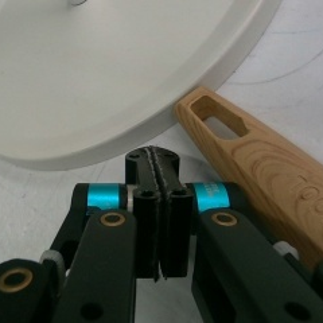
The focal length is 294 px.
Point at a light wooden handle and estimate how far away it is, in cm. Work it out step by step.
Pixel: (267, 170)
Edge pixels: (268, 225), (317, 162)
Size in the image = √((317 − 268)² + (225 − 162)²) = 80 px
Physical size ≈ 1.9 cm
Depth = focal length × physical size ÷ size in the image = 294 × 1.9 ÷ 80 = 7.0 cm
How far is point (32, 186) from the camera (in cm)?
14.5
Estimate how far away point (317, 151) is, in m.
0.09
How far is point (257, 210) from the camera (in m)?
0.08
